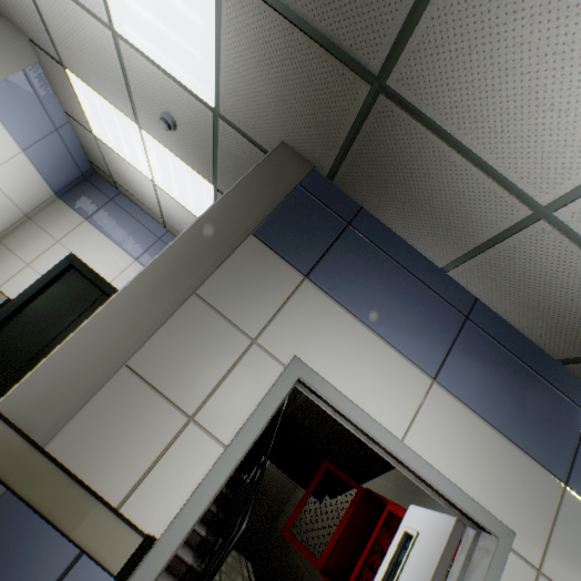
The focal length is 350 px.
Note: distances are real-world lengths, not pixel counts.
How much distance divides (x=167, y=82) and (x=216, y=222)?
143 cm

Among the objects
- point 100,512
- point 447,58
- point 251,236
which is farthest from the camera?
point 251,236

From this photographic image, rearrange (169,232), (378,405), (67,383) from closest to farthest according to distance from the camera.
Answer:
(67,383)
(378,405)
(169,232)

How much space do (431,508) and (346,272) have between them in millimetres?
3024

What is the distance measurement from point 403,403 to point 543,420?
0.97m

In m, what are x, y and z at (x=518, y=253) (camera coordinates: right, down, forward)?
(1.26, -0.21, 1.91)

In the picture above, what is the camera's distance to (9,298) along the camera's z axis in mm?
4972

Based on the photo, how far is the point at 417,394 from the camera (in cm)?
210

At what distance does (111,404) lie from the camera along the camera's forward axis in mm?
1774

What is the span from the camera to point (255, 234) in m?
2.19

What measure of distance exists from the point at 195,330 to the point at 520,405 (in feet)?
6.72

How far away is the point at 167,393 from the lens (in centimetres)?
184

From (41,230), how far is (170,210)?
2.08 m

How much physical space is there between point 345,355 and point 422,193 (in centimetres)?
104

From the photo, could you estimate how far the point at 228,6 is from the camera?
1.87 m

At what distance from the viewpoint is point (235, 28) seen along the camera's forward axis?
1.95 m

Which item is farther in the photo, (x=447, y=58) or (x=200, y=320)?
(x=200, y=320)

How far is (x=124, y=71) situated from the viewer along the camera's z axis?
302 cm

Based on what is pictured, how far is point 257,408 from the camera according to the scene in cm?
187

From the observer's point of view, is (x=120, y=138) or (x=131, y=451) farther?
(x=120, y=138)

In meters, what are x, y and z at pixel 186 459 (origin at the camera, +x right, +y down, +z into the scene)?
(-0.50, 0.82, 1.77)

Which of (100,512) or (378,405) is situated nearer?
(100,512)

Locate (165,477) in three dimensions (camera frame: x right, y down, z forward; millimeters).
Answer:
(-586, 879, 1730)
